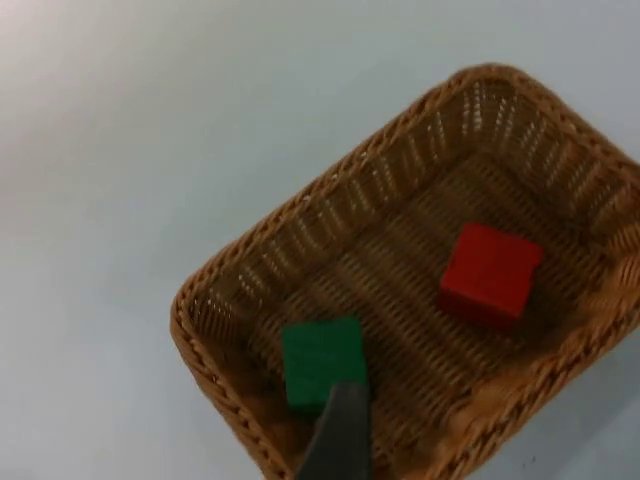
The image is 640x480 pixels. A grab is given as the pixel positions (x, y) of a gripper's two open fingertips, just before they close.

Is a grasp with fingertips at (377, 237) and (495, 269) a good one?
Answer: No

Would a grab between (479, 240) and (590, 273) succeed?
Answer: No

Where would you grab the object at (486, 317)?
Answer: [[432, 262], [540, 301]]

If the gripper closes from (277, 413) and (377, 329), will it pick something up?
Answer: Yes

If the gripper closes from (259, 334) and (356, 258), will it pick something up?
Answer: No

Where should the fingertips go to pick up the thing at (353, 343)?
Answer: [[274, 377], [384, 360]]

